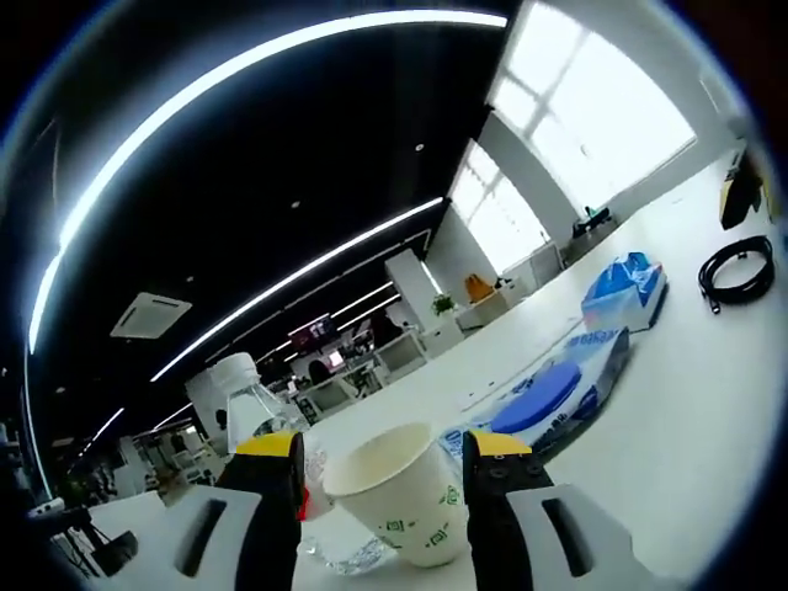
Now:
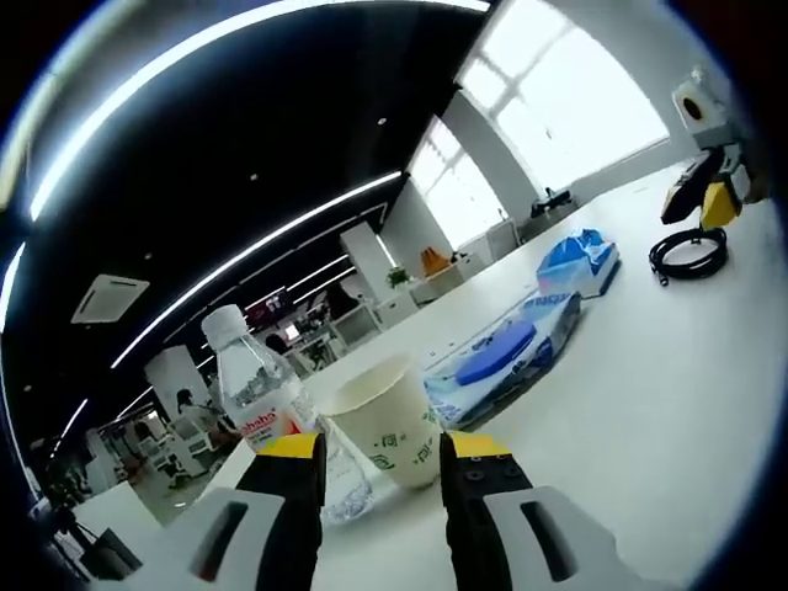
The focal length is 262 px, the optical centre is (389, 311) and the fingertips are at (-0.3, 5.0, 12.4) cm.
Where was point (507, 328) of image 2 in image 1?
[550, 369]
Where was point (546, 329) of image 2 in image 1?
[591, 374]
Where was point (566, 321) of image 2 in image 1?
[614, 362]
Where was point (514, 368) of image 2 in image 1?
[554, 422]
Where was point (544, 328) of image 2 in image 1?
[590, 372]
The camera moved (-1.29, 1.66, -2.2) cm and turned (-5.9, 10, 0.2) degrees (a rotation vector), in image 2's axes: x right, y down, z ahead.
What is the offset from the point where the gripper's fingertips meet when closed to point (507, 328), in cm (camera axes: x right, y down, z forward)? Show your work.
Match in image 1: (550, 369)
Lens distortion: too large to triangulate
Estimated depth ~ 29.9 cm
Right of the camera ~ 14.6 cm
Down from the camera ~ 2.0 cm
Offset = (right, down, depth) - fingertips = (14.6, 2.0, 29.9) - (-0.3, 5.0, 12.4) = (14.9, -3.0, 17.5) cm
Would the fingertips close on that exact spot? no
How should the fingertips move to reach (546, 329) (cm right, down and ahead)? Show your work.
Match in image 1: (591, 374)
Lens distortion: too large to triangulate
Estimated depth ~ 22.7 cm
Right of the camera ~ 15.6 cm
Down from the camera ~ 1.8 cm
Offset = (right, down, depth) - fingertips = (15.6, 1.8, 22.7) - (-0.3, 5.0, 12.4) = (15.9, -3.2, 10.3) cm
Would the fingertips close on that exact spot? no
